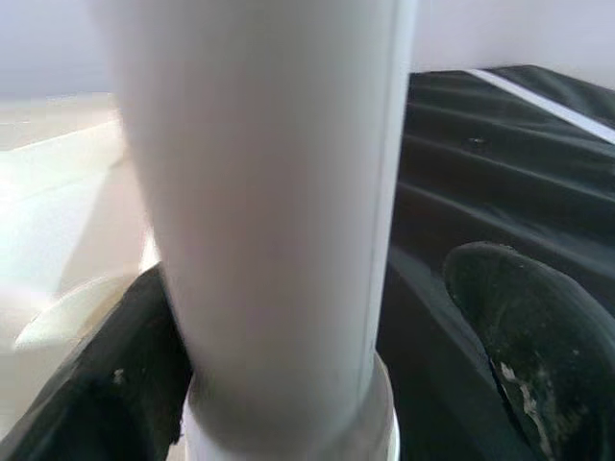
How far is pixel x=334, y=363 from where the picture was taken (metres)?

About 0.062 m.

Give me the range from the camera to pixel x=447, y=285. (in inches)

About 4.0 in.

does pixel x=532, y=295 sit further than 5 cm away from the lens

Yes.

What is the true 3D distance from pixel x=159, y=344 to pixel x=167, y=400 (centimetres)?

About 1.0 cm.

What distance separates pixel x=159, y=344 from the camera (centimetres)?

About 6.5 cm.

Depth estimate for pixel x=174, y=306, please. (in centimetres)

About 6.7 cm.

